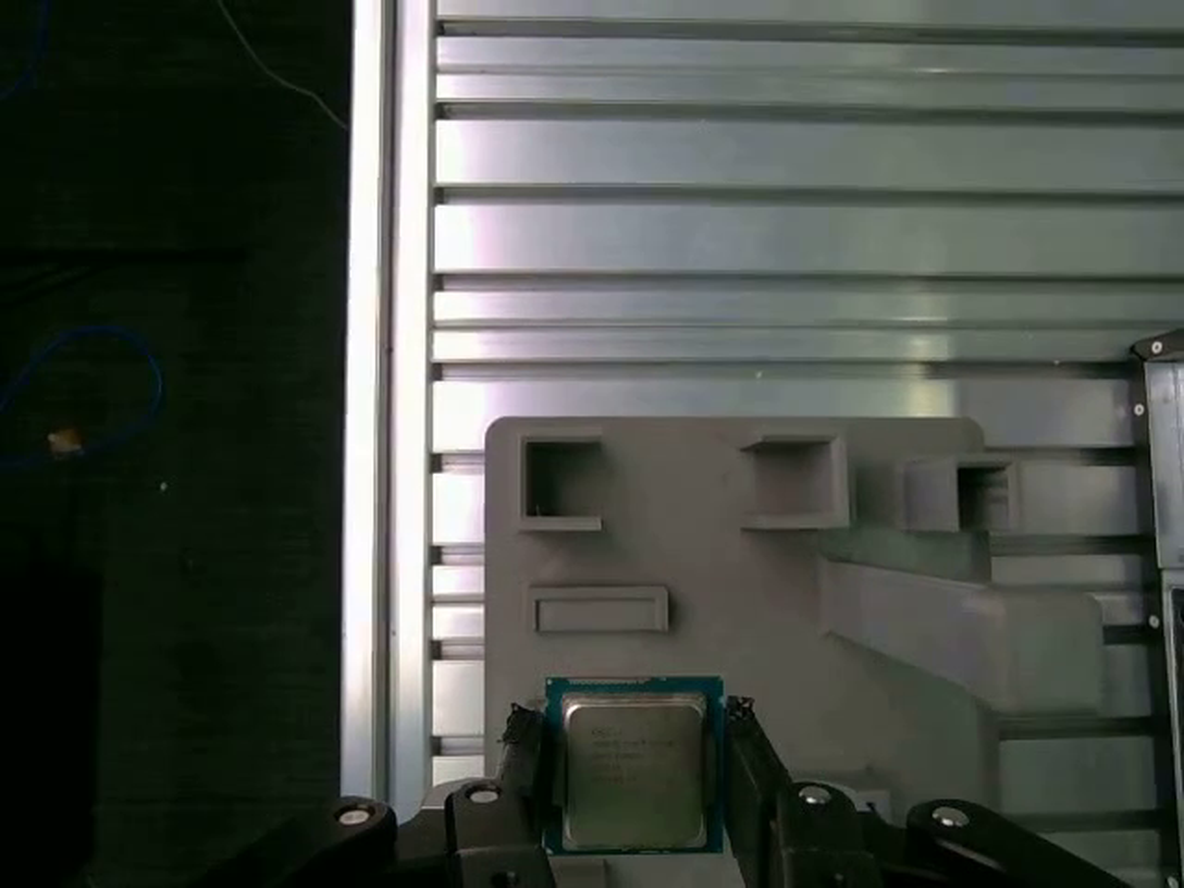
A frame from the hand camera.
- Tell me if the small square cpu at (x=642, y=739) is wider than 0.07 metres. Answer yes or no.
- No
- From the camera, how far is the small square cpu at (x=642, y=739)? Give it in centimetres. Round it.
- 14 centimetres
